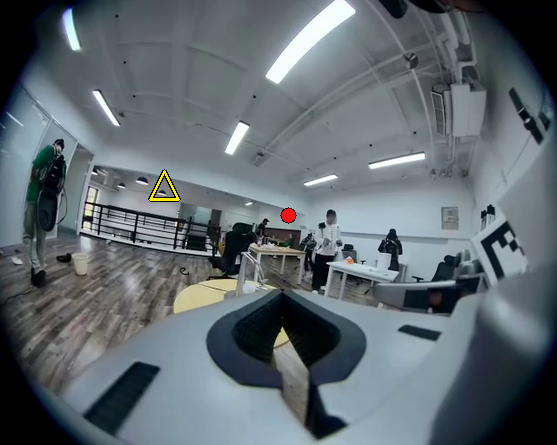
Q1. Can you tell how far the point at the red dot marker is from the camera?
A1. It's 703 centimeters away.

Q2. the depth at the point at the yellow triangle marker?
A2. Depth: 442 centimeters.

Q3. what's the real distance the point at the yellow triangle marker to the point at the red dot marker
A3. My estimate is 611 centimeters.

